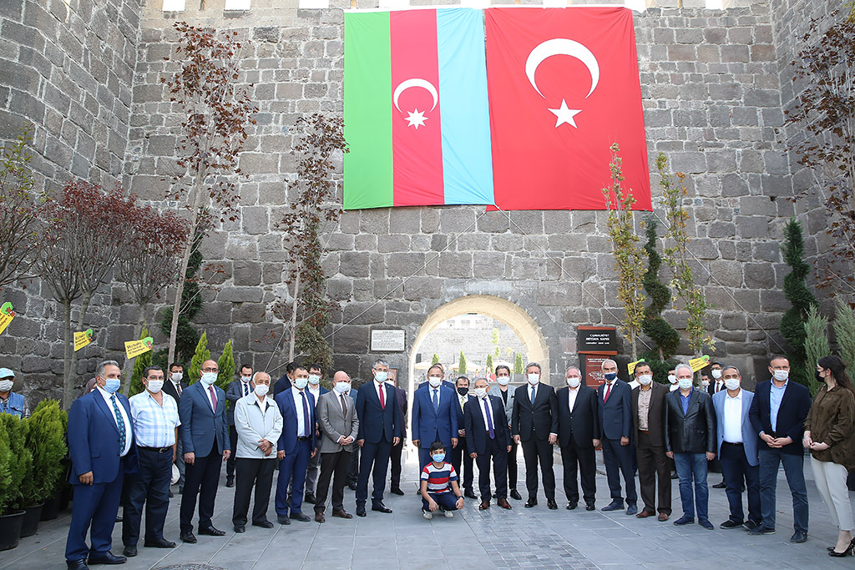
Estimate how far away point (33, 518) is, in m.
4.988
